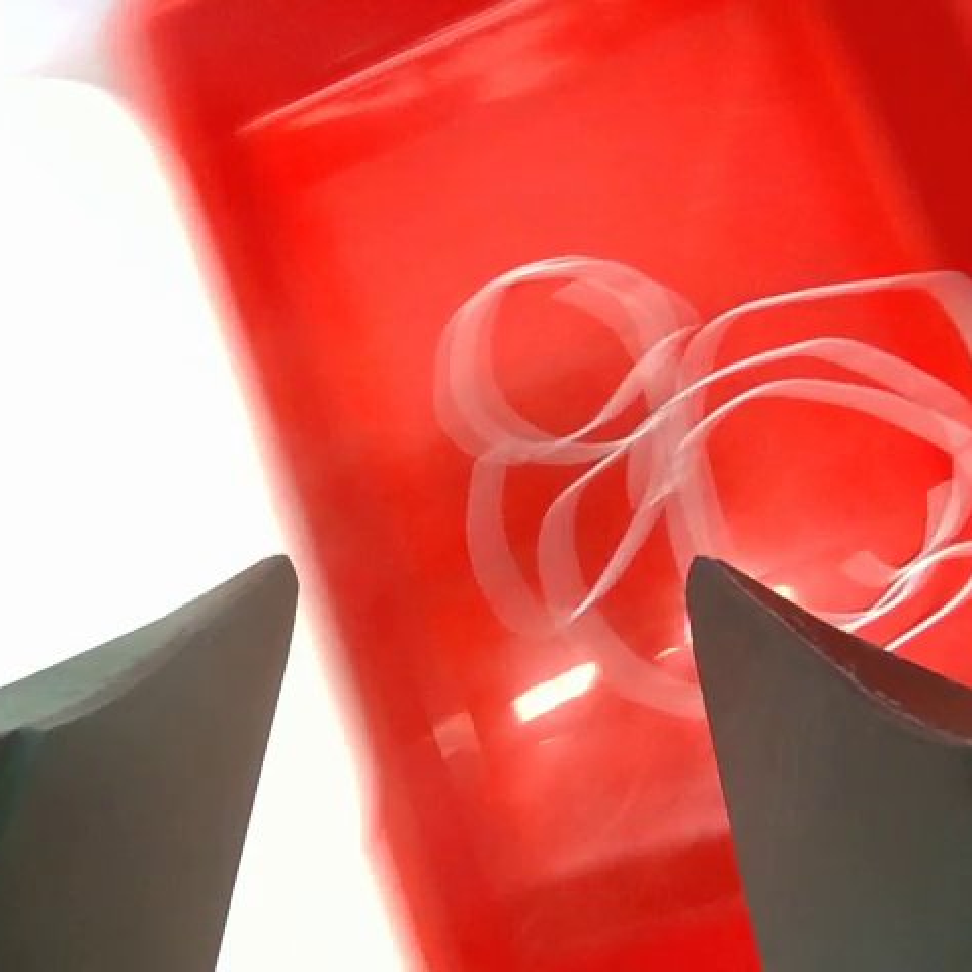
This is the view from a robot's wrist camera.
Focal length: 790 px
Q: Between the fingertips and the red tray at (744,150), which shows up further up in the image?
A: the red tray at (744,150)
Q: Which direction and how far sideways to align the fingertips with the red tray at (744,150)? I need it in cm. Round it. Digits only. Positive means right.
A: 11
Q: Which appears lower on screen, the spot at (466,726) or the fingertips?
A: the spot at (466,726)
